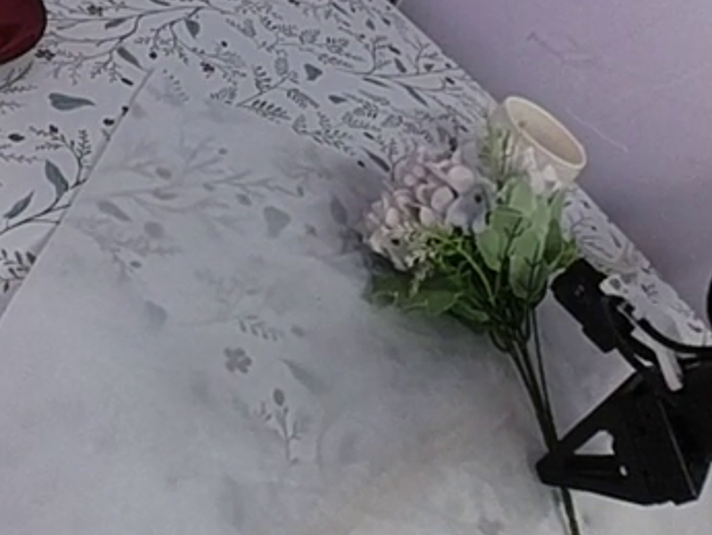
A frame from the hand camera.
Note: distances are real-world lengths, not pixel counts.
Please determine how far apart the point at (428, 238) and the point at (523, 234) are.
6.2cm

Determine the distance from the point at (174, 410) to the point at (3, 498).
9.7cm

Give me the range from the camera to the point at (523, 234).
43.4cm

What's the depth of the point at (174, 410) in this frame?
32.6cm

